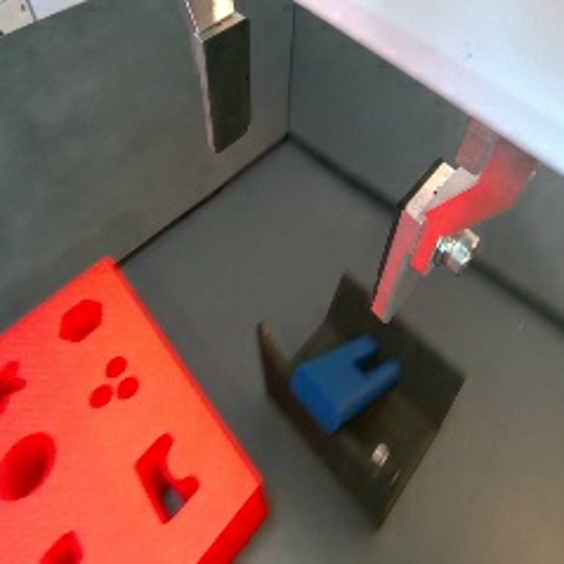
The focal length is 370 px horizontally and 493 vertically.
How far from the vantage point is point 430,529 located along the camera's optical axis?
10.37 inches

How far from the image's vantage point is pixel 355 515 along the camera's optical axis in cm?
27.1

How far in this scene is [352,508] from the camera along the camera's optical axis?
0.899 ft

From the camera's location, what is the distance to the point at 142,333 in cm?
30.6

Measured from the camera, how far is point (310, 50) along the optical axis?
0.508 m

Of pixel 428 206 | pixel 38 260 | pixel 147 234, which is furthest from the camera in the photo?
pixel 147 234

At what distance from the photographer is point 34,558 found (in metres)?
0.224

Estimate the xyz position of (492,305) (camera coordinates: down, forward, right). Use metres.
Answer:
(0.017, 0.359, 0.204)

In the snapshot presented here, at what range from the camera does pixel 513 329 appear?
34.4cm

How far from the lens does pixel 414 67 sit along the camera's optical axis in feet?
0.247

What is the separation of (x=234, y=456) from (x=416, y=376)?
0.506 ft

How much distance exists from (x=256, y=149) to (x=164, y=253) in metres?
0.164

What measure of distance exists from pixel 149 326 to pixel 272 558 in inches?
6.51

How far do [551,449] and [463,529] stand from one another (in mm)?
90

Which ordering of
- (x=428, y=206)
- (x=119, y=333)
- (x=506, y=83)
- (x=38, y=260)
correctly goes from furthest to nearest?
(x=38, y=260) → (x=119, y=333) → (x=428, y=206) → (x=506, y=83)

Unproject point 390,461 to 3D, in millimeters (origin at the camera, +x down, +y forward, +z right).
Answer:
(102, 282, 82)

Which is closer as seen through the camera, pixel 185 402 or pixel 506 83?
pixel 506 83

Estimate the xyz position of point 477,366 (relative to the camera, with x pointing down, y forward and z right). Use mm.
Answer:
(56, 327, 172)

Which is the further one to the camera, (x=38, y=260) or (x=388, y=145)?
(x=388, y=145)

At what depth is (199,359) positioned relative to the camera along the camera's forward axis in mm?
349

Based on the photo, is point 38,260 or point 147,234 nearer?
point 38,260

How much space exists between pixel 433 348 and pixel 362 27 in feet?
0.828

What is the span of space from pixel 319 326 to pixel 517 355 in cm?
17.7
